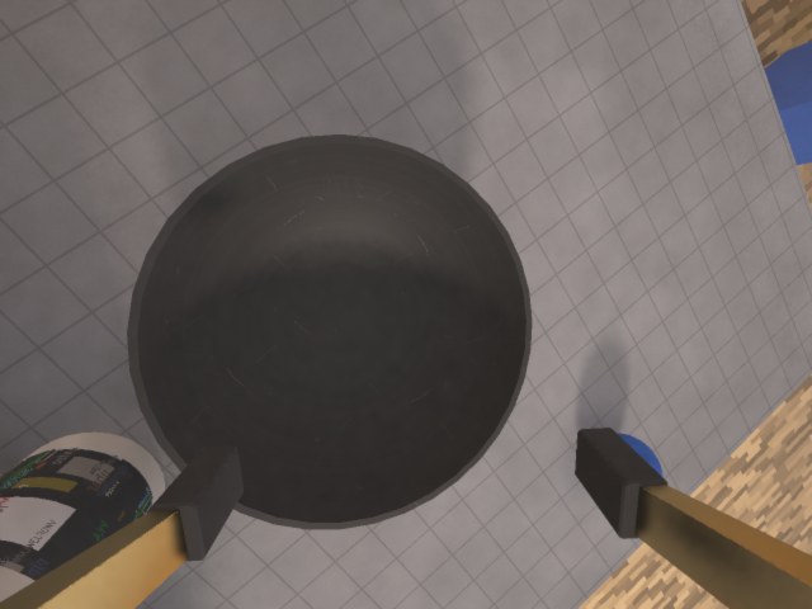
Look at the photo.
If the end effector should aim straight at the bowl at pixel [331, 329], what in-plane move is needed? Left 3.9 centimetres / up 1.4 centimetres
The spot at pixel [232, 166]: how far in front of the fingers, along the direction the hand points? 3.6 centimetres
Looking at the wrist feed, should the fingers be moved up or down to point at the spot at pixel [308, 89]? Up
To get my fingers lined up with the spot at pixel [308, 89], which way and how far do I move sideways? Left 4.8 centimetres
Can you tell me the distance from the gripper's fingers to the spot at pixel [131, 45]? 21.1 centimetres
